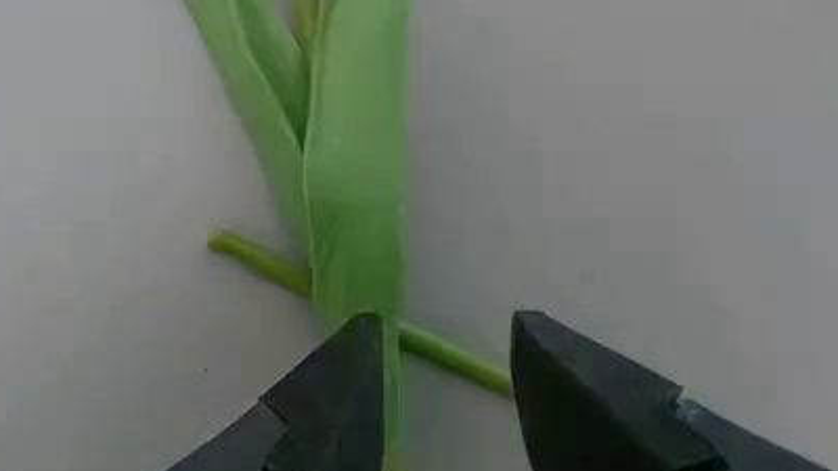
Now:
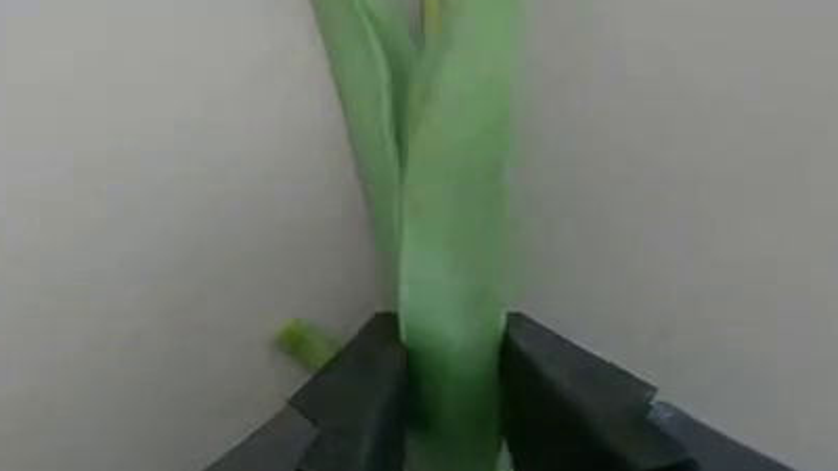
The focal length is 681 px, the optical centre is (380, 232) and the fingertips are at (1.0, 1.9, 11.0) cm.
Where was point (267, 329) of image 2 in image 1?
[199, 240]
